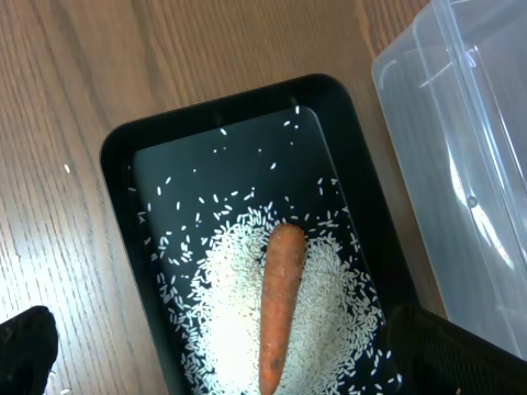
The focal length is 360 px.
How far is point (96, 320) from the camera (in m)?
0.27
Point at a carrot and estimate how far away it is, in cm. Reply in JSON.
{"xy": [287, 241], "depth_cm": 25.9}
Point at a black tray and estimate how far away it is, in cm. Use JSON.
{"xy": [163, 146], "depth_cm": 28.0}
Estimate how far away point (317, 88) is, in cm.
27.5
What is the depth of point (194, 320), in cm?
27.1
